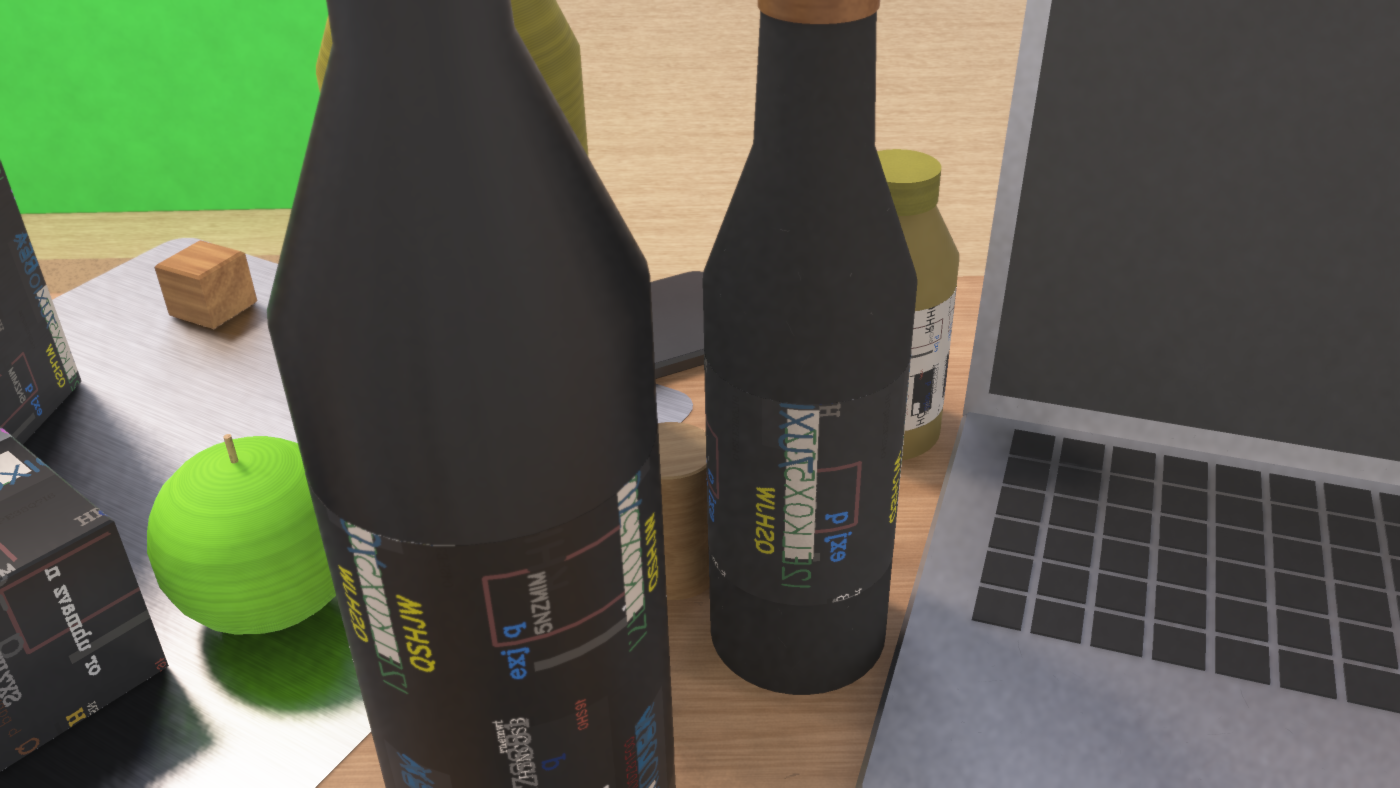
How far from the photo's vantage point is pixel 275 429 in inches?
20.76

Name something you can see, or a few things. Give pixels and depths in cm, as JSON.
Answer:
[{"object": "cube", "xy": [206, 284], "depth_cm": 58.3}]

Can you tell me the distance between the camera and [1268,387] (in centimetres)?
46.9

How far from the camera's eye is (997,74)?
3.163 meters

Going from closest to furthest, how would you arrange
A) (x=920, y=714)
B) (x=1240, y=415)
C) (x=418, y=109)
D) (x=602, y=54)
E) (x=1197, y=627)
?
(x=418, y=109) → (x=920, y=714) → (x=1197, y=627) → (x=1240, y=415) → (x=602, y=54)

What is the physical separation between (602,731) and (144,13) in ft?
8.080

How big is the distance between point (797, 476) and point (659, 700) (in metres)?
0.080

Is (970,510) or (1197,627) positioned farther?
(970,510)

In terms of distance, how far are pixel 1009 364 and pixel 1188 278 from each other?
0.244 ft

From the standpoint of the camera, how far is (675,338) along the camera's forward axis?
56.5cm

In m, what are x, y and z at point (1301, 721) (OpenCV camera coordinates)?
(0.181, 0.099, 0.373)

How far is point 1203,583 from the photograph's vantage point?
1.381 feet

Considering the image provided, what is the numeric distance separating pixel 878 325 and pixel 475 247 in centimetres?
14.2

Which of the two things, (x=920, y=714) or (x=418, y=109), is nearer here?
(x=418, y=109)

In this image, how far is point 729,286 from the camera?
1.086 ft

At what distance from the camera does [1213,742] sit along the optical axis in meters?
0.367

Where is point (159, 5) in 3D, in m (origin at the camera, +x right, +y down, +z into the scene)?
(-1.028, -0.739, 2.356)

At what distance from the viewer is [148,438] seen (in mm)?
524
